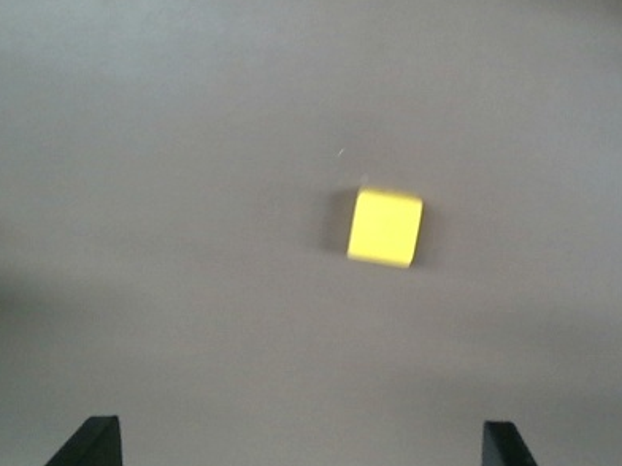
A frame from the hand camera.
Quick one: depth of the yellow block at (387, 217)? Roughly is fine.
0.47 meters
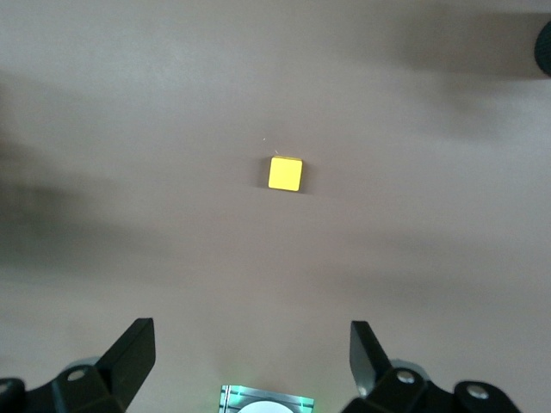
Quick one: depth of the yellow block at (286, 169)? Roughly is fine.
0.54 meters
